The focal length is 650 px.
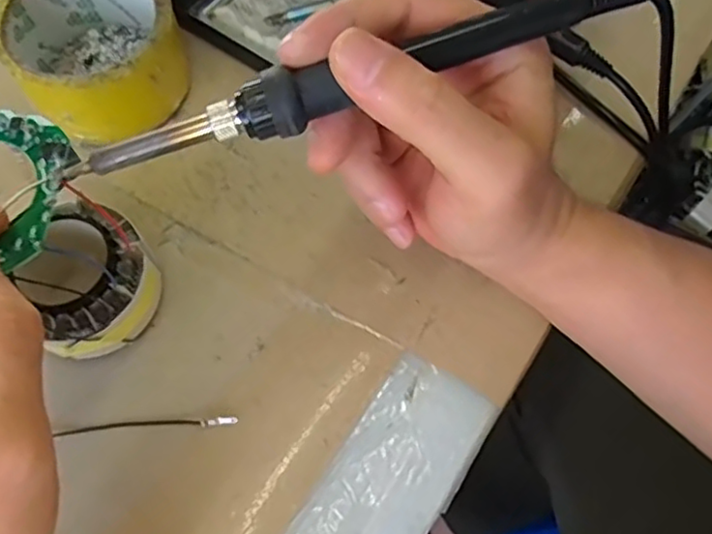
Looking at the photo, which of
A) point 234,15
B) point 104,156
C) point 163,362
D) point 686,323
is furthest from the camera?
point 234,15

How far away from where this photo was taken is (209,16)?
1.190ft

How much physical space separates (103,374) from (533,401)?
35.5 centimetres

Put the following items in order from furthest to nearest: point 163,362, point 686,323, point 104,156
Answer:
1. point 163,362
2. point 686,323
3. point 104,156

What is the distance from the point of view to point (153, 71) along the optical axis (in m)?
0.324

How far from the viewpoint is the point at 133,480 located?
0.903 feet

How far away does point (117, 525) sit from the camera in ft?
0.878

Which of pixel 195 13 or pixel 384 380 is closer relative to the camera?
pixel 384 380

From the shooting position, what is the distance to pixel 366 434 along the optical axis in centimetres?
28.2

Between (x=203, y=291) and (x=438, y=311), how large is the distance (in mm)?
112

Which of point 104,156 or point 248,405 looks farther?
point 248,405

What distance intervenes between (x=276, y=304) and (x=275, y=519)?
9.6cm

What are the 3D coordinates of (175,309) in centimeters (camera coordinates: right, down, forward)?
(-8.6, 2.0, 30.9)

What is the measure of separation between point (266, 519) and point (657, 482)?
342 mm

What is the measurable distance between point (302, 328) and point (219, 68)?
0.163 m

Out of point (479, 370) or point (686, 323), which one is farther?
point (479, 370)

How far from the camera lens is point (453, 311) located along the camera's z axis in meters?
0.304

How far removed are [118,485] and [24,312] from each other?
12.3cm

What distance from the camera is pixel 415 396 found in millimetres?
290

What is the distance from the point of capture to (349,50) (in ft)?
0.653

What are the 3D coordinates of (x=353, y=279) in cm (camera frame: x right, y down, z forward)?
(-0.1, 0.6, 31.2)

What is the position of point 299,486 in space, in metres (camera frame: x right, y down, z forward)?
(-0.024, 0.093, 0.274)

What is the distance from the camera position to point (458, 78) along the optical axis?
23.4cm
